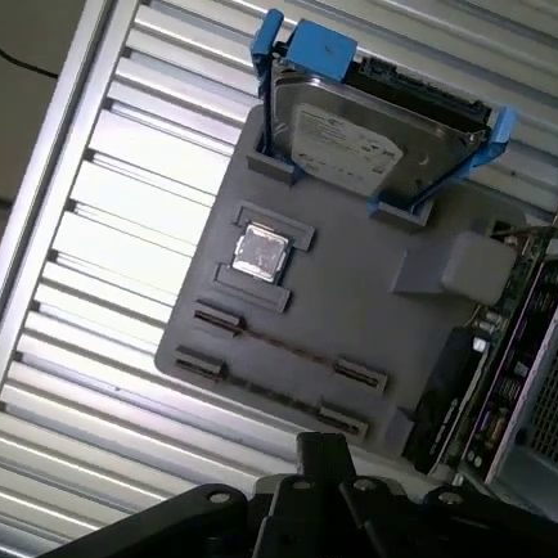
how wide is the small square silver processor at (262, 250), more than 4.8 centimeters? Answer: No.
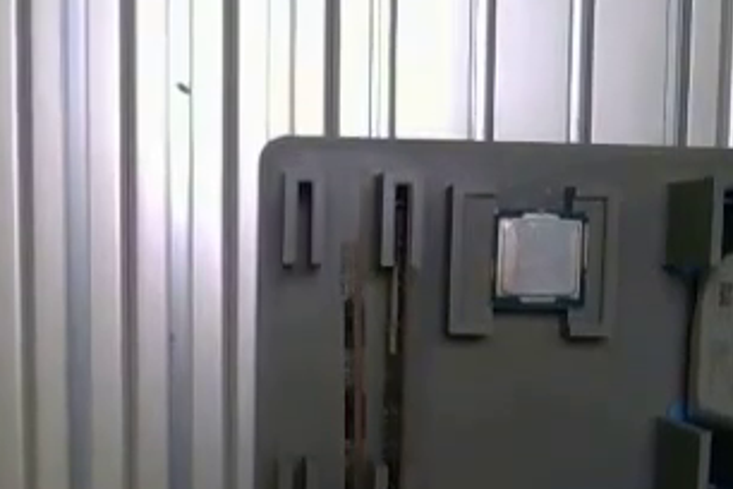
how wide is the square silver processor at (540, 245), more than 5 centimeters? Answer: No.
